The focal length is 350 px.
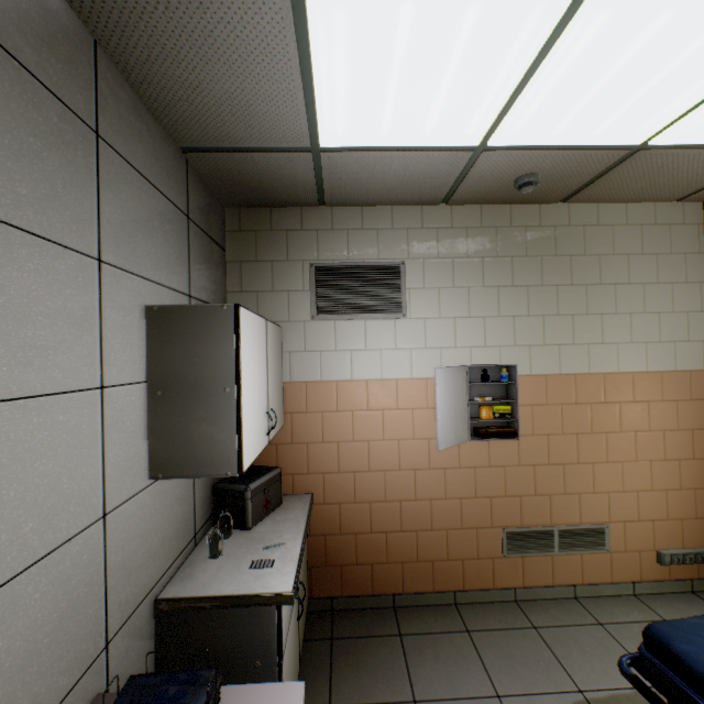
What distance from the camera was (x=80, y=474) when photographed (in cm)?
122

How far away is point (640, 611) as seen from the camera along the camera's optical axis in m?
2.75

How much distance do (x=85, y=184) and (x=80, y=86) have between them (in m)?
0.35

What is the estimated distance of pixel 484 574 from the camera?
2908mm

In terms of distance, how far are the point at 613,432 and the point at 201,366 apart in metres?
3.25

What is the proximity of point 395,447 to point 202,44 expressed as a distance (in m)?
2.68

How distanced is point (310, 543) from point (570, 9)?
3.43 meters

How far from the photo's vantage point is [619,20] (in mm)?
1337

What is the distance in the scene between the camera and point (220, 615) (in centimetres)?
162

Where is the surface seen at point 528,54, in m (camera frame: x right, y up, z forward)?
(0.74, 1.25, 1.48)

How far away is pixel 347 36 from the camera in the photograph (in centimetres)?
138

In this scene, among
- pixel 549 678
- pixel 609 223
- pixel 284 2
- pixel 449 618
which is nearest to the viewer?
pixel 284 2

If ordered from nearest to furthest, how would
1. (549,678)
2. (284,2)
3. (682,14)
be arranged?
(284,2) < (682,14) < (549,678)

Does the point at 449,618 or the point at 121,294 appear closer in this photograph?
the point at 121,294

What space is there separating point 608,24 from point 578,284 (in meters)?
1.99

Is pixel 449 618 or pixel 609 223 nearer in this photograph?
pixel 449 618

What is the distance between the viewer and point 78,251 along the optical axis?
1240 mm

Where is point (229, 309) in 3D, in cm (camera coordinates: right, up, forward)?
(-57, 20, 164)

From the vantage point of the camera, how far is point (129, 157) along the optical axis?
1.56 metres

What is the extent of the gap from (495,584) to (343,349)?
2316 millimetres

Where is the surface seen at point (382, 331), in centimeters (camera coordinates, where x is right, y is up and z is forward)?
(25, 17, 291)

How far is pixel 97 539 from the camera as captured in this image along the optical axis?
4.25 feet

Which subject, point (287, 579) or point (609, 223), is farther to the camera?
point (609, 223)
